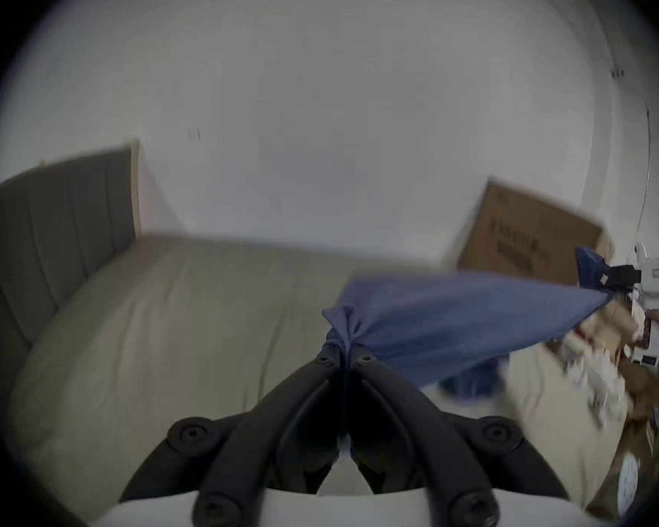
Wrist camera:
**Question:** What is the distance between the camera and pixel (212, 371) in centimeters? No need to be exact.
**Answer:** About 27 cm

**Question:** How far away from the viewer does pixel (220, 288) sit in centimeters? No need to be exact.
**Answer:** About 43 cm

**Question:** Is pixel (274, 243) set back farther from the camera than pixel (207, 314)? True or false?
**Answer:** True

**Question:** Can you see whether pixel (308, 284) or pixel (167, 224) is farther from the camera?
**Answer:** Pixel (167, 224)

